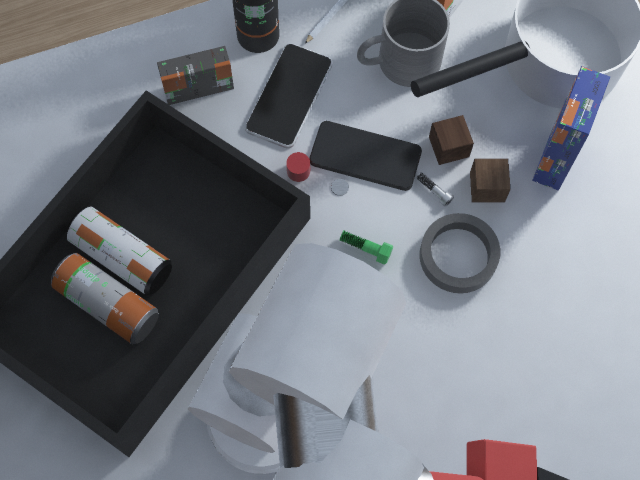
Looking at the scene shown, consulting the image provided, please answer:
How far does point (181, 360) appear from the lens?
124.3 cm

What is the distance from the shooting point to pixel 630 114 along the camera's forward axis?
144.7 cm

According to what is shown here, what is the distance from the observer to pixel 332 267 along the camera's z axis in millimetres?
803

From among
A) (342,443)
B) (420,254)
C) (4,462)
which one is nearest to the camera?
(342,443)

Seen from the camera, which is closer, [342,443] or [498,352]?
[342,443]

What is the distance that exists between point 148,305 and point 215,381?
252 mm

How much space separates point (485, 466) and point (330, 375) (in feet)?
0.60

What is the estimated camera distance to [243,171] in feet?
4.47

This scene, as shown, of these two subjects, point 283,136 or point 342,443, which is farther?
point 283,136

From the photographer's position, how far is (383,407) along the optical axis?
1300 millimetres

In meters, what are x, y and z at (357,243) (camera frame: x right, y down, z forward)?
(0.048, 0.004, 1.359)

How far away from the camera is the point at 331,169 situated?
1407mm

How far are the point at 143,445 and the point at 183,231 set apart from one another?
28.0 centimetres

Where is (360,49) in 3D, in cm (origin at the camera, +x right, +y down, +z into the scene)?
(5.4, -25.3, 140.3)

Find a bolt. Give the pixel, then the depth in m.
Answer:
(368, 246), 1.354 m

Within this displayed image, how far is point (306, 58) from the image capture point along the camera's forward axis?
1465mm

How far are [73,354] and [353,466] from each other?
2.079 ft

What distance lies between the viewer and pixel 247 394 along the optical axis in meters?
0.99
